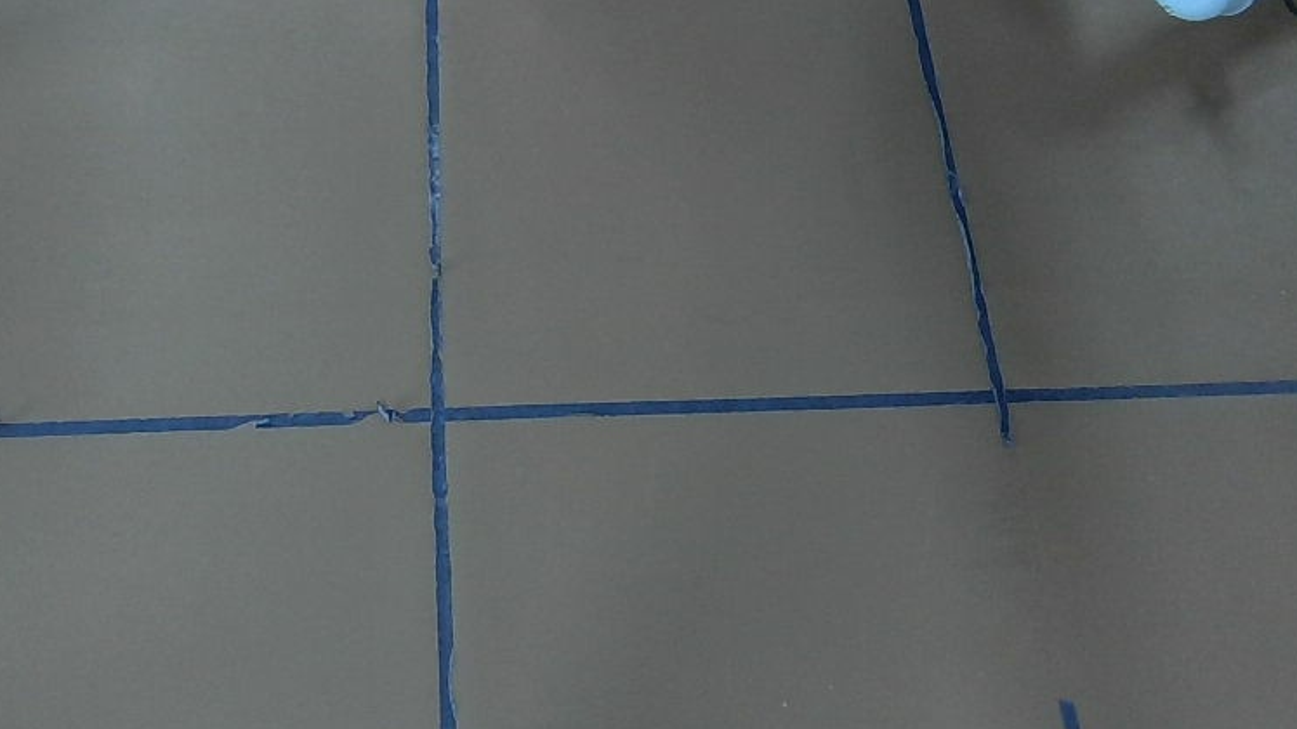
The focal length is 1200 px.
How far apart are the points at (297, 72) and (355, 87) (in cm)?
4.9
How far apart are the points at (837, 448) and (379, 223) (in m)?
0.367
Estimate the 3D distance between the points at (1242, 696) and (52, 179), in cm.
89.2
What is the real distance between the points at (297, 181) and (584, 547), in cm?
34.4
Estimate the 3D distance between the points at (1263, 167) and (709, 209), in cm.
44.8
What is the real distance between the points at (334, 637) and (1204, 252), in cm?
70.2
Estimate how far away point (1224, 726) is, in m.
0.775
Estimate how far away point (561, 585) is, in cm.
78.8
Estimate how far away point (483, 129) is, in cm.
93.0
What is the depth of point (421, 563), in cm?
79.4
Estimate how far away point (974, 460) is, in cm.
84.4
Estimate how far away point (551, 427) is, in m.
0.837
